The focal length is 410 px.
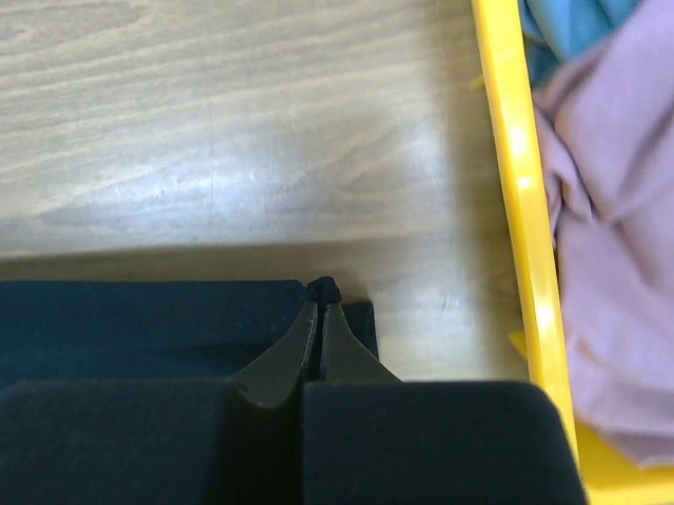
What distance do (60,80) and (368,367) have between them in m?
0.23

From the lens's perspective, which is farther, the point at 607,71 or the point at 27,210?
the point at 27,210

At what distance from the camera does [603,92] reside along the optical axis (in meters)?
0.13

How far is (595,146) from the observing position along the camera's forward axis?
0.14 m

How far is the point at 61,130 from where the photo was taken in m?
0.22

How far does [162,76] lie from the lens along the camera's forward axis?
0.21 metres

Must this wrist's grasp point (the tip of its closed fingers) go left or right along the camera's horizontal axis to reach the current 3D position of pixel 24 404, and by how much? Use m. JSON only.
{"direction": "left", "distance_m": 0.020}

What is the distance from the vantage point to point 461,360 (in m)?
0.23

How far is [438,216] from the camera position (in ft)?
0.70

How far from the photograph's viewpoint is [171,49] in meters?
0.21

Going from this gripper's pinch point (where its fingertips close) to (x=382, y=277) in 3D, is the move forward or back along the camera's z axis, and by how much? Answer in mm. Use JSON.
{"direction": "forward", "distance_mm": 73}

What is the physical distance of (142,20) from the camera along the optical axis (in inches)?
8.05

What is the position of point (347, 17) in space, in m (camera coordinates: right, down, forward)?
(0.003, -0.114, 0.196)

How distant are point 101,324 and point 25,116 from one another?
0.392ft

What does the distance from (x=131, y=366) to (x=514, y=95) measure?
0.730 feet

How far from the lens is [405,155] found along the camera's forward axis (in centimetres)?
20.7

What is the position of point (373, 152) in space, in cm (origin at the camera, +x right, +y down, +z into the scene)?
(1.7, -5.2, 20.9)

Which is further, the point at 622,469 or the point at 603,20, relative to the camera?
the point at 622,469

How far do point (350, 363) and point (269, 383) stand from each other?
0.02 meters

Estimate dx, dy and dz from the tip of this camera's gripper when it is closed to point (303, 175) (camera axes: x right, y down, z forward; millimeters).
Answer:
(-13, -61, 65)

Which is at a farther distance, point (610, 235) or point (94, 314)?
point (94, 314)

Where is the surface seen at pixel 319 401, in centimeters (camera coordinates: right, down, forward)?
(-0.2, 1.2, 3.5)

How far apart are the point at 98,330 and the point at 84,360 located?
0.063ft

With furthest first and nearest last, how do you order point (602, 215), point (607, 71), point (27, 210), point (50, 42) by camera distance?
point (27, 210), point (50, 42), point (602, 215), point (607, 71)

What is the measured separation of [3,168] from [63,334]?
0.10m

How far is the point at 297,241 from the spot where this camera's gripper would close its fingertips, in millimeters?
79

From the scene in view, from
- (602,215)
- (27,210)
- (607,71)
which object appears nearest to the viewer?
(607,71)
